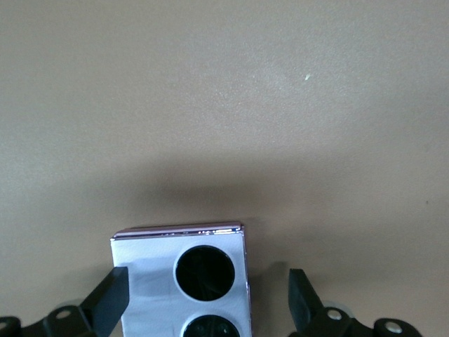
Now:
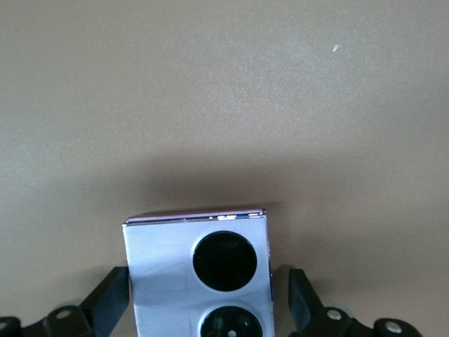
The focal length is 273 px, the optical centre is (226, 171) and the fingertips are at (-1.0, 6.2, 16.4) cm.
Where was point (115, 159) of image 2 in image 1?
[111, 165]
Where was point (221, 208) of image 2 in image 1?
[202, 223]
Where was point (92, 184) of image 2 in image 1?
[91, 188]
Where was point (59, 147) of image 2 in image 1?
[59, 150]
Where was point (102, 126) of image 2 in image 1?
[99, 131]
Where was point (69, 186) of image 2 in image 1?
[69, 189]
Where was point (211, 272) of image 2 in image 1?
[192, 284]
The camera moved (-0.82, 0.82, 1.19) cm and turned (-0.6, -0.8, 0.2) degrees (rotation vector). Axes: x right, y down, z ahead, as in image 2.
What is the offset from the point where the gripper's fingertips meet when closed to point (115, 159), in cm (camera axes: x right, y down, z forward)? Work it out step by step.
Same point in image 1: (111, 165)
Lens distortion: small
Without the rotation = (111, 165) rotated by (0.6, 0.8, -0.2) degrees = (115, 163)
Parallax in y = 163 − 159 = 4 px, too small to triangulate
Depth by eye ≈ 15.0 cm
Right of the camera = (x − centre x) × depth ÷ focal length = (115 − 226) × 15.0 ÷ 273 = -6.1 cm
Down from the camera = (y − centre y) × depth ÷ focal length = (159 − 171) × 15.0 ÷ 273 = -0.7 cm
Offset = (right, down, depth) − fingertips = (-6.1, -0.7, 15.0) − (-1.0, 6.2, 16.4) = (-5.1, -6.9, -1.4) cm
If I closed now, would that point be between the fingertips? no
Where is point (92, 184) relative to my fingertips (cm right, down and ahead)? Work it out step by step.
Same point in image 1: (91, 188)
Lens distortion: small
Without the rotation = (91, 188) rotated by (0.6, 0.8, -0.2) degrees = (96, 185)
Parallax in x = 96 − 92 = 4 px, too small to triangulate
Depth by eye ≈ 15.3 cm
Right of the camera = (x − centre x) × depth ÷ focal length = (92 − 226) × 15.3 ÷ 273 = -7.5 cm
Down from the camera = (y − centre y) × depth ÷ focal length = (184 − 171) × 15.3 ÷ 273 = 0.7 cm
Offset = (right, down, depth) − fingertips = (-7.5, 0.7, 15.3) − (-1.0, 6.2, 16.4) = (-6.5, -5.5, -1.1) cm
If I closed now, would that point be between the fingertips? no
